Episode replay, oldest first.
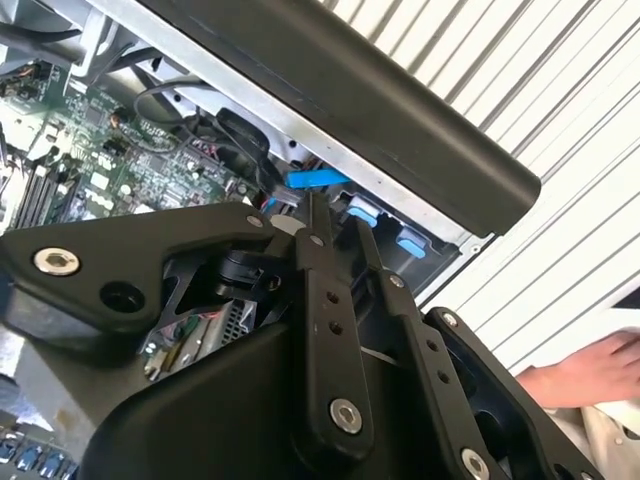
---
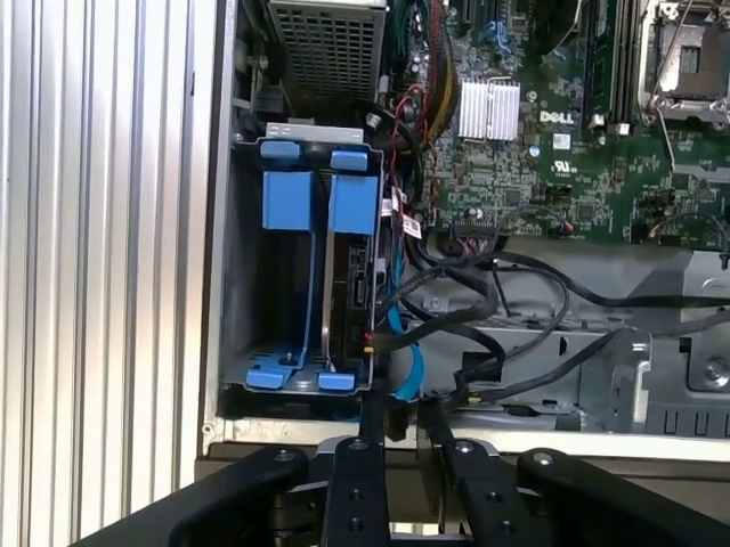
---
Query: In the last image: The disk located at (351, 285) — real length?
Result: 0.064 m.
